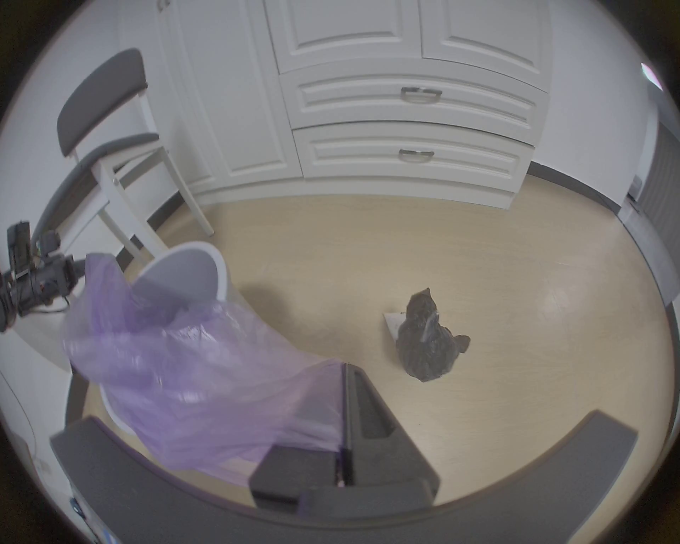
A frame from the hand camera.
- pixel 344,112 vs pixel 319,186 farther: pixel 319,186
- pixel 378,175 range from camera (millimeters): 590
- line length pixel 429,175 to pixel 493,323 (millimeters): 489
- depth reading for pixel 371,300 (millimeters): 391
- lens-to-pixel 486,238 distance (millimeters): 460
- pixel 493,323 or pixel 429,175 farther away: pixel 429,175
